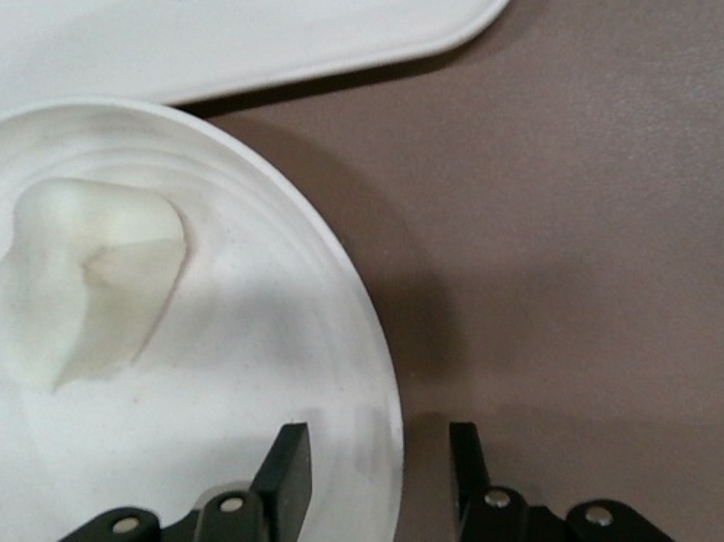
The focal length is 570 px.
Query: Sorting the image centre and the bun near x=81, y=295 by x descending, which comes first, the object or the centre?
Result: the centre
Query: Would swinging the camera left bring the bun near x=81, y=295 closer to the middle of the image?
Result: yes
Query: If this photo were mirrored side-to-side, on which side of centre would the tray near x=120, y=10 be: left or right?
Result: right
